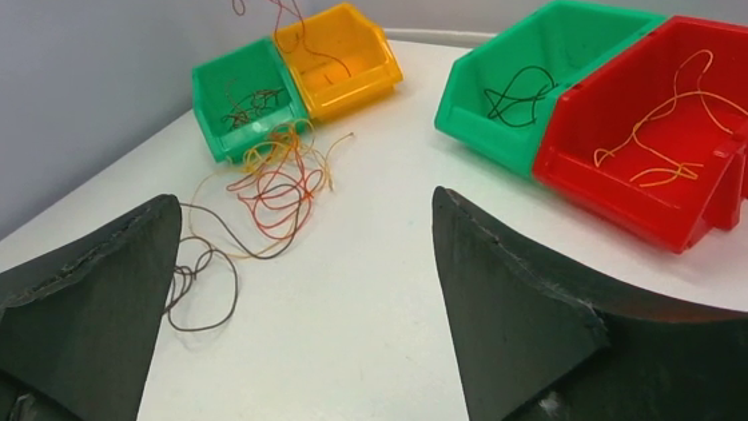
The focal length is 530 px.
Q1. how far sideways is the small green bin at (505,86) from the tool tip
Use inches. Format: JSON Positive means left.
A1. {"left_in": -7.4}

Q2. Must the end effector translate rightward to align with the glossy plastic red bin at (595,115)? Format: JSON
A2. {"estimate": true}

